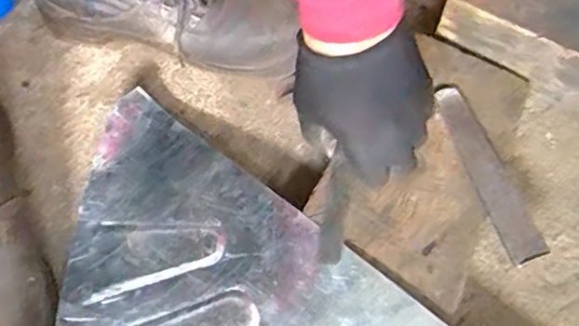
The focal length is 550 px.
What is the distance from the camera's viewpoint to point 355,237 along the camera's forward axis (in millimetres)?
482

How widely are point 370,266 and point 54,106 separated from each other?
36.6 centimetres

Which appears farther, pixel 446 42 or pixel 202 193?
pixel 446 42

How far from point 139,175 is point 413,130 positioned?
263mm

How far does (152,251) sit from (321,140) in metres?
0.181

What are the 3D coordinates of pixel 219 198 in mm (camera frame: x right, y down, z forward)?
(-64, 33, 508)

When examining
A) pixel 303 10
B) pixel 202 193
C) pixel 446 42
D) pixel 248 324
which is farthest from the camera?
pixel 446 42

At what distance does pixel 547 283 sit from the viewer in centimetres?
50.3

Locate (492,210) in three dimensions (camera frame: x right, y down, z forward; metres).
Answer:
(0.179, 0.042, 0.488)

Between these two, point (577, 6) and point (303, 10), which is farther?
point (577, 6)

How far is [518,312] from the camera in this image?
0.494 m

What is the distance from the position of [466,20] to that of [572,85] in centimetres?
11.8

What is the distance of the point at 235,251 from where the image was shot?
0.484 meters

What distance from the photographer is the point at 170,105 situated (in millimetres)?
573

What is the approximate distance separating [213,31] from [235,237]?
7.97 inches

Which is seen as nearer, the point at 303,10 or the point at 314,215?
the point at 303,10

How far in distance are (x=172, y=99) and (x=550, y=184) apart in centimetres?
38.8

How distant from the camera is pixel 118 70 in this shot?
1.949 ft

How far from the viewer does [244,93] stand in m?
0.582

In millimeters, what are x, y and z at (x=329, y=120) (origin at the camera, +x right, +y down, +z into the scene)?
(30, -32, 416)

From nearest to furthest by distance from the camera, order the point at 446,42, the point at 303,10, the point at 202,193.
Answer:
the point at 303,10, the point at 202,193, the point at 446,42

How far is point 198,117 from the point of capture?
0.572 meters

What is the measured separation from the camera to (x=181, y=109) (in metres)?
0.572
